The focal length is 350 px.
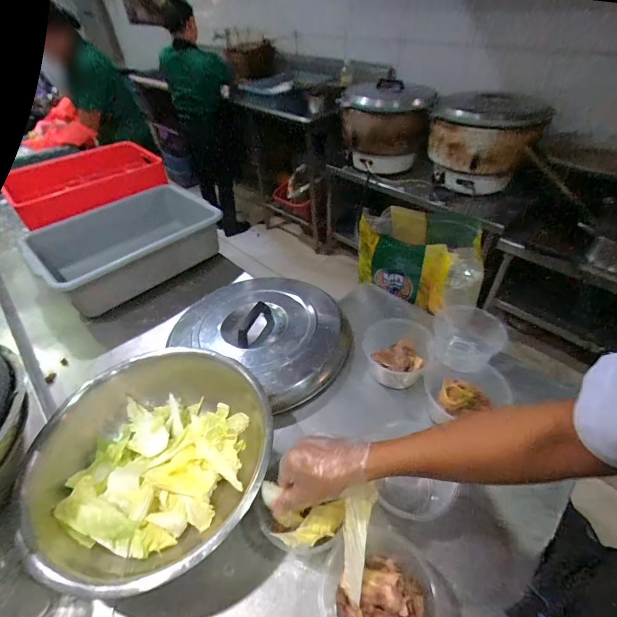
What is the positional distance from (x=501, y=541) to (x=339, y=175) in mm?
1741

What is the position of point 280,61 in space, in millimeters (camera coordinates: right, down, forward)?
(-155, -1374, 1925)

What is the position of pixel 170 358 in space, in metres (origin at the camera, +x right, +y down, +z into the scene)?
(-0.265, 0.096, 0.663)

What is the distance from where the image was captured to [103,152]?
121.5 centimetres

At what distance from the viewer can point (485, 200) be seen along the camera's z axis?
1557mm

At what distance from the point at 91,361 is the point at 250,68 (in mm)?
2035

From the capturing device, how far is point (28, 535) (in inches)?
18.05

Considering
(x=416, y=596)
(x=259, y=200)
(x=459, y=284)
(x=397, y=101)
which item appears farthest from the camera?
(x=259, y=200)

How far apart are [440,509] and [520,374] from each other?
36.2 centimetres

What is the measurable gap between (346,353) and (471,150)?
1131 millimetres

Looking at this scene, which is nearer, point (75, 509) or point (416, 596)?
point (416, 596)

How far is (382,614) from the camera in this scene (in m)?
0.449

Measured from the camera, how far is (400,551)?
1.753 ft

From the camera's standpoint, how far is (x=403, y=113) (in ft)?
5.024

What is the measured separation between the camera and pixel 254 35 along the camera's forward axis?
7.534 feet

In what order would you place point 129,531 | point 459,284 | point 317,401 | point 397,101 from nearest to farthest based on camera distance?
point 129,531 < point 317,401 < point 459,284 < point 397,101

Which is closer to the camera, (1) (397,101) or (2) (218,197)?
(1) (397,101)

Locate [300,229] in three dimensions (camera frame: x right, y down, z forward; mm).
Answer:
(-55, -545, 2387)

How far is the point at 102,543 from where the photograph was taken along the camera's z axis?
511 millimetres

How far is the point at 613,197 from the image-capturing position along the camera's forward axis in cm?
119.2

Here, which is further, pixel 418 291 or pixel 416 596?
pixel 418 291

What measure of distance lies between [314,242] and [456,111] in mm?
1222

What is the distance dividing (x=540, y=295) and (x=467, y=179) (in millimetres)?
596
